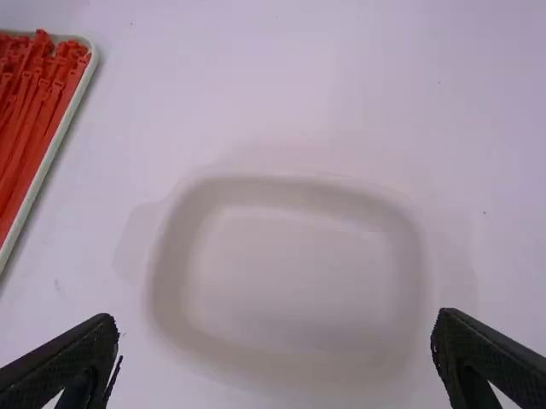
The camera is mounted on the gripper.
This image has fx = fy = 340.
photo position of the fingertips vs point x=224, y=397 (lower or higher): higher
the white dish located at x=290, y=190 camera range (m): 0.258
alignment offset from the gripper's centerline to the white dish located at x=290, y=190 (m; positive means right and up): [0.011, -0.027]
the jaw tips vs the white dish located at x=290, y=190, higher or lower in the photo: lower
